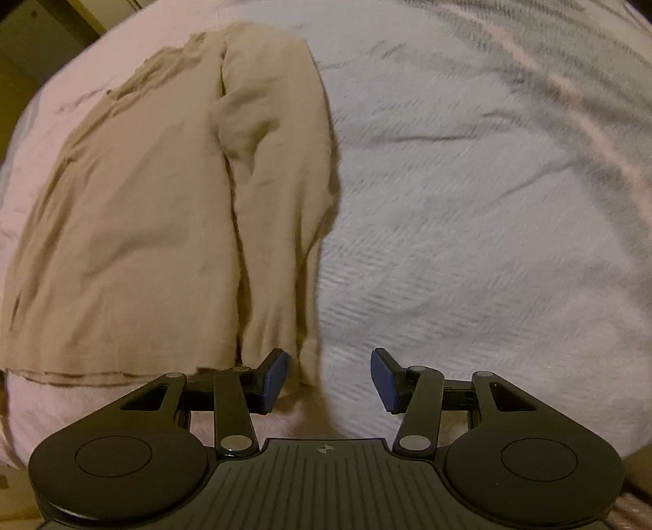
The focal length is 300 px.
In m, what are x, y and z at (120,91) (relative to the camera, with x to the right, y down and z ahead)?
(-0.326, -0.327, 0.346)

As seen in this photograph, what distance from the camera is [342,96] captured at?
8.68 inches

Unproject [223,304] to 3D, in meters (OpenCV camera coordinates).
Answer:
(-0.061, 0.010, 0.192)

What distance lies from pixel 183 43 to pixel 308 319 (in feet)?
1.61

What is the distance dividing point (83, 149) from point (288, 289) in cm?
42.2

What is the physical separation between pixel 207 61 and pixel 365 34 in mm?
202

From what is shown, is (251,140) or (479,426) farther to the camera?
(251,140)

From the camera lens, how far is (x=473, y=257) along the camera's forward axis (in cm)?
15.9

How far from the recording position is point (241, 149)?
0.23m

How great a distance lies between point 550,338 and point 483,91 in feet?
0.67

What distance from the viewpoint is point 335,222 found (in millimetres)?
195

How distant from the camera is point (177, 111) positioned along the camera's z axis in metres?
0.27

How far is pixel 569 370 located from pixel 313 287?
0.16 meters

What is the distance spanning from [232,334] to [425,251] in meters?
0.13

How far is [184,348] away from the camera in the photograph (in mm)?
195

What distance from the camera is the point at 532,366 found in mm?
133

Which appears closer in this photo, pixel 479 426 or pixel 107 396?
pixel 479 426

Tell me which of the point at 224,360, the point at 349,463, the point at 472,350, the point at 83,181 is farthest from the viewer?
the point at 83,181

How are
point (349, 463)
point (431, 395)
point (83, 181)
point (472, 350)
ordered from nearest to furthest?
1. point (349, 463)
2. point (431, 395)
3. point (472, 350)
4. point (83, 181)

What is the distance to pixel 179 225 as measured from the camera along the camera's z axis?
0.727 feet

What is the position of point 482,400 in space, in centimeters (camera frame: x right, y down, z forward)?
(4.6, 3.1, 7.2)

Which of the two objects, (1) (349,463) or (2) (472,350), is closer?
(1) (349,463)

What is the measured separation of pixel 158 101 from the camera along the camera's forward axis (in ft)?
0.97
